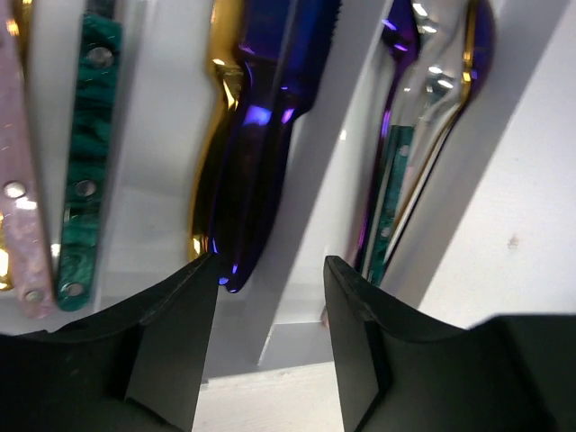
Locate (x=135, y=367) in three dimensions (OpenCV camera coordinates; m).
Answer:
(-0.029, 0.028, 0.068)

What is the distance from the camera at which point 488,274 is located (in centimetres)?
31.9

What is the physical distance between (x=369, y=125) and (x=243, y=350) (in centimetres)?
13.7

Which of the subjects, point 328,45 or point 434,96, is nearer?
point 328,45

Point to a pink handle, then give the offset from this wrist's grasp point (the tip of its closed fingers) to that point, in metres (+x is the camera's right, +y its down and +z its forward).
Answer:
(22,226), offset (-0.086, -0.015, -0.027)

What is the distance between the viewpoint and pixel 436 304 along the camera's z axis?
0.301 metres

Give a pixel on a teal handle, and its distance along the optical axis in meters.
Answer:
[85, 162], 0.123 meters

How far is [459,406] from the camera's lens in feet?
0.139

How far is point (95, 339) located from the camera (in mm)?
55

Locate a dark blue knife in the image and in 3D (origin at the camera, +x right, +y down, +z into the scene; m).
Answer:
(262,135), at (-0.010, -0.038, 0.154)

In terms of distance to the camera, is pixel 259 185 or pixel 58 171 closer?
pixel 58 171

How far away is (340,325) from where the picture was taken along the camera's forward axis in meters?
0.105

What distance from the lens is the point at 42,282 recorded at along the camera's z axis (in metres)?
0.134

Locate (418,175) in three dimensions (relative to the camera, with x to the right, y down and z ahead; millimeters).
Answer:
(77, -26, 202)

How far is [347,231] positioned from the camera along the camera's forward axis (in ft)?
0.695

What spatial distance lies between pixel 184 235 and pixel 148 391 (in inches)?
3.83

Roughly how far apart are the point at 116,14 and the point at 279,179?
0.090 metres

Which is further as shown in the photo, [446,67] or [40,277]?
[446,67]

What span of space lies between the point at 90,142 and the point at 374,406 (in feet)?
0.389

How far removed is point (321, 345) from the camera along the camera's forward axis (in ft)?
0.707
